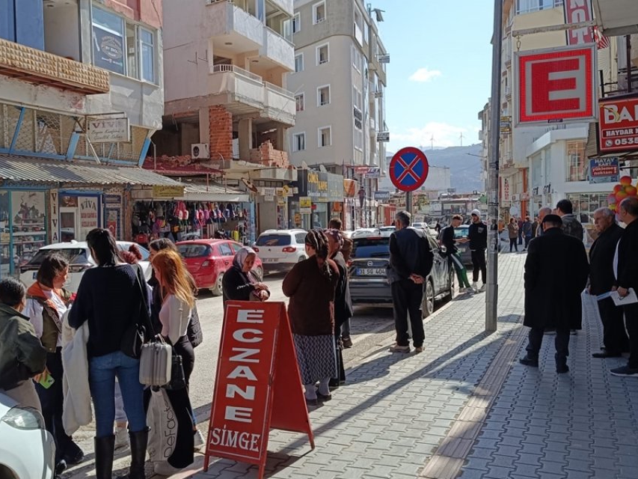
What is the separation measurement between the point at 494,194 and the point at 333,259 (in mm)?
4193

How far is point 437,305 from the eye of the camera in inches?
535

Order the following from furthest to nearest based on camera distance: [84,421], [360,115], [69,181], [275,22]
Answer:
1. [360,115]
2. [275,22]
3. [69,181]
4. [84,421]

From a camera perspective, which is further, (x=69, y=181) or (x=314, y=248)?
(x=69, y=181)

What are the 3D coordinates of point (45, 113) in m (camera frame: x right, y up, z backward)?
(-7.92, 3.65, -18.37)

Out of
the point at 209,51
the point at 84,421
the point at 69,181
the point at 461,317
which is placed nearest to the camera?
the point at 84,421

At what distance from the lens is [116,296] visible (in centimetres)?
422

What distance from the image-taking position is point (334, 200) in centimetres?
4154

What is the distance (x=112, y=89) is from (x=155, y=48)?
288 cm

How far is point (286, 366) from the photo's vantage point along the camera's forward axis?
194 inches

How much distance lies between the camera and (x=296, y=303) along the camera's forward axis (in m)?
5.98

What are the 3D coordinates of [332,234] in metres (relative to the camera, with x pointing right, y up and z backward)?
(0.16, 0.06, -7.75)

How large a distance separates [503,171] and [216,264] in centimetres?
5238

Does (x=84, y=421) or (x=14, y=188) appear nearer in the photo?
(x=84, y=421)

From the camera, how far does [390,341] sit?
9.60 metres

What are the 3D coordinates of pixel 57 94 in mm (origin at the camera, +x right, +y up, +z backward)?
(-7439, 4124, -18105)

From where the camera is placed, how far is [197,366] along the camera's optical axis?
8538 mm

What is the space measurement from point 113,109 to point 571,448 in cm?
1894

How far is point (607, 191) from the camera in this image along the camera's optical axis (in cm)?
4093

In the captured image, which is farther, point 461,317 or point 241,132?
point 241,132

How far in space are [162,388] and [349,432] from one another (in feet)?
5.58

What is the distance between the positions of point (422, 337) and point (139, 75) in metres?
16.7

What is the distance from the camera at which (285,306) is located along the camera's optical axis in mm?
4865
